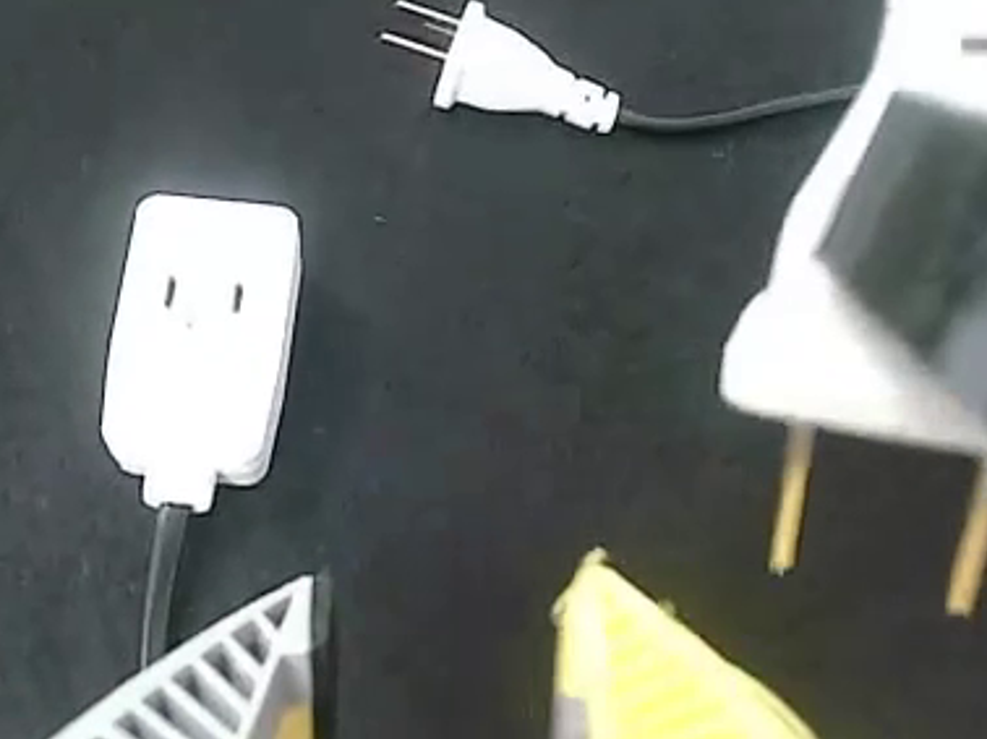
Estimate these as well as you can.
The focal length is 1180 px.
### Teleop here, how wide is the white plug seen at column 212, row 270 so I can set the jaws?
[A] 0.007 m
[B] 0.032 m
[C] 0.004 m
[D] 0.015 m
[B] 0.032 m

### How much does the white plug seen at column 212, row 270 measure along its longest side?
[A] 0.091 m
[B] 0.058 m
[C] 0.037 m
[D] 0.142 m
[B] 0.058 m

